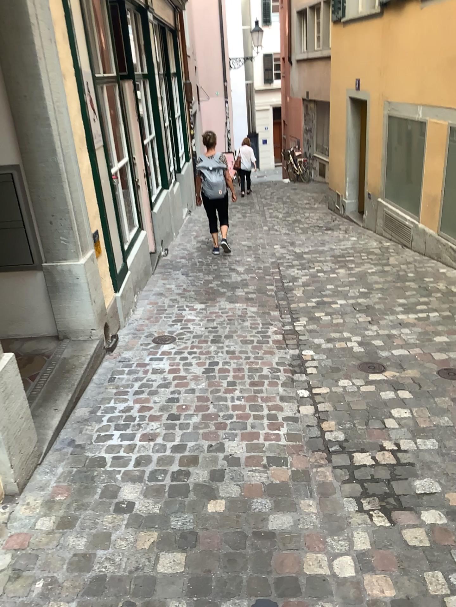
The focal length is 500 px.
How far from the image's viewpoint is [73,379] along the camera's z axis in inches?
126

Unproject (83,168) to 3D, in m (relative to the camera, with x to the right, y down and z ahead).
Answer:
(-0.98, -0.88, 3.43)

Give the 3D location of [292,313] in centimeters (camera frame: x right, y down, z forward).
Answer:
(59, 15, 458)

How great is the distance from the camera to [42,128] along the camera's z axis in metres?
3.04

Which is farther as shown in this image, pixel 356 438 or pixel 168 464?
pixel 356 438

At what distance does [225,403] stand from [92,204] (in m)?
1.70

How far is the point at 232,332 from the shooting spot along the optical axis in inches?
165

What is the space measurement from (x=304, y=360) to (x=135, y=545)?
76.7 inches

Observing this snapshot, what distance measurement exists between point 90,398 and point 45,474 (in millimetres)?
773

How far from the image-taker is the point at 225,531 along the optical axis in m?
2.03

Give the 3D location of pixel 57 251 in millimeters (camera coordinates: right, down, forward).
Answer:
(-1129, -303, 3348)

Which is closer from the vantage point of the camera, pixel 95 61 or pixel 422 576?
pixel 422 576

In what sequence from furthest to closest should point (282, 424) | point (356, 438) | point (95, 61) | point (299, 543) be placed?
point (95, 61)
point (282, 424)
point (356, 438)
point (299, 543)

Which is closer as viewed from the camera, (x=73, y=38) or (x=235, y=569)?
(x=235, y=569)

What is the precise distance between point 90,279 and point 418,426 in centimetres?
225

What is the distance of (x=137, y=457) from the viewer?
252 cm

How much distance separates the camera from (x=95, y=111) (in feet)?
11.7

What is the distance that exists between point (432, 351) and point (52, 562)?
9.30 feet

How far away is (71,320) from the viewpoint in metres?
3.56

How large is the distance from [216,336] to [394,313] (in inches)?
64.1

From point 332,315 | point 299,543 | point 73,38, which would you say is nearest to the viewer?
point 299,543

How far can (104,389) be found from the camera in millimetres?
3254

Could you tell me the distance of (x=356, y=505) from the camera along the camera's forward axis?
2154 millimetres
